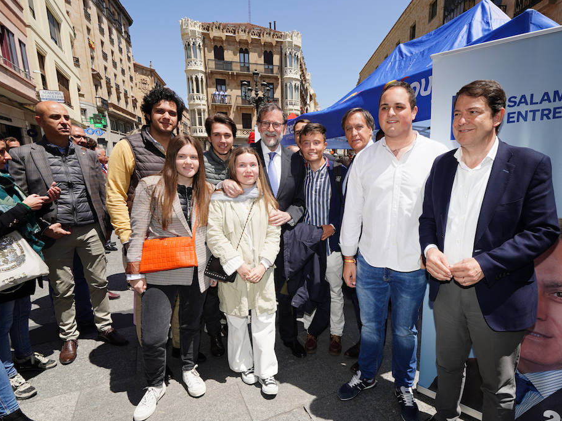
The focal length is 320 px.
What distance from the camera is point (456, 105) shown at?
5.75 feet

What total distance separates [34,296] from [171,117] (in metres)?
4.00

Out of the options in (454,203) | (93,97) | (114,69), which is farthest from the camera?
(114,69)

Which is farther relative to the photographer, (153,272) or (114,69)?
(114,69)

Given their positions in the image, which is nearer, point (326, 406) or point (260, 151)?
point (326, 406)

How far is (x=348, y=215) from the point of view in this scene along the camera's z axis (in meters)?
2.66

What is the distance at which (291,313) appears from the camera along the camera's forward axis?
338 cm

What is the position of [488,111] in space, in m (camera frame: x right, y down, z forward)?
(1.17, -0.56, 1.65)

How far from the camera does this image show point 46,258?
3720 millimetres

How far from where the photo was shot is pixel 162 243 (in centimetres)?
276

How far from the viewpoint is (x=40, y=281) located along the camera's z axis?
11.8 ft

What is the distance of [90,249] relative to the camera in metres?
3.88

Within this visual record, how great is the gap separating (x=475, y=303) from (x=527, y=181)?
76 cm

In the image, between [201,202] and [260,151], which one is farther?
[260,151]

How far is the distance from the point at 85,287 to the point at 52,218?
1052mm

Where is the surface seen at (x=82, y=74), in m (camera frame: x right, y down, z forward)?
(-13.28, -9.31, 25.60)

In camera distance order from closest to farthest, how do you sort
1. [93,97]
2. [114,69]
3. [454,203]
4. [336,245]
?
[454,203] → [336,245] → [93,97] → [114,69]

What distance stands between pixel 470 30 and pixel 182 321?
4645mm

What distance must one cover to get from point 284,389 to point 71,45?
1119 inches

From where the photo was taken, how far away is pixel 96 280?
3946 millimetres

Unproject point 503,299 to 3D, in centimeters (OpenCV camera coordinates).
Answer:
(126, 50, 158)

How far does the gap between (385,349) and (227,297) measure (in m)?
1.86

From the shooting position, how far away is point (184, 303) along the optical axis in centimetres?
294
